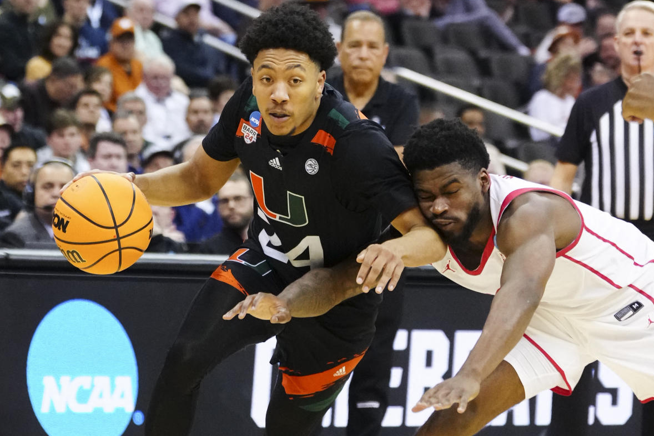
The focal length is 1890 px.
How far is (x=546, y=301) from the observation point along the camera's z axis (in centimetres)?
789

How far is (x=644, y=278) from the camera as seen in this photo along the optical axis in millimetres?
7820

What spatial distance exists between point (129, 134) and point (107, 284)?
4.97 metres

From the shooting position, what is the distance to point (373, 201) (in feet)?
23.2

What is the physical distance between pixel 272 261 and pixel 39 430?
206 centimetres

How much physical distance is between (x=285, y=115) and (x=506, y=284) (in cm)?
115

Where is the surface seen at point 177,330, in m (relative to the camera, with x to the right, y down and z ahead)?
(-0.79, 0.59, 9.99)

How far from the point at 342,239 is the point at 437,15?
50.5 ft

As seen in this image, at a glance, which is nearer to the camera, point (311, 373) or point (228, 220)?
point (311, 373)

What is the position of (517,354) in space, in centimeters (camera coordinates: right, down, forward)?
(79, 56, 780)

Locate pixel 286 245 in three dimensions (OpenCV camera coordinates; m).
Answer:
(-0.17, 0.12, 7.92)

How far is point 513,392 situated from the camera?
302 inches

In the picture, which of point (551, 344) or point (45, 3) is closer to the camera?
point (551, 344)

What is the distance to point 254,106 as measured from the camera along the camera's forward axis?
782 centimetres

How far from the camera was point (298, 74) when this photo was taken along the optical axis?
711 centimetres

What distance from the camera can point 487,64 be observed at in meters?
21.8

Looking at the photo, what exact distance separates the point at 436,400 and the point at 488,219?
1743 millimetres

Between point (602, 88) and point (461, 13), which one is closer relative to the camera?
point (602, 88)

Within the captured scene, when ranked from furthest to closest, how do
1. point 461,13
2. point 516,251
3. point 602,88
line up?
point 461,13
point 602,88
point 516,251

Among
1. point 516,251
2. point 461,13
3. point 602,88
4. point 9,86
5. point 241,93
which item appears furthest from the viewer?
point 461,13

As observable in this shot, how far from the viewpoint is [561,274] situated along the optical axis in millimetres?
7633

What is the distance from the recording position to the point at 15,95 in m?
15.3

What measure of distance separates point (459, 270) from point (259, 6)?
13.0 m
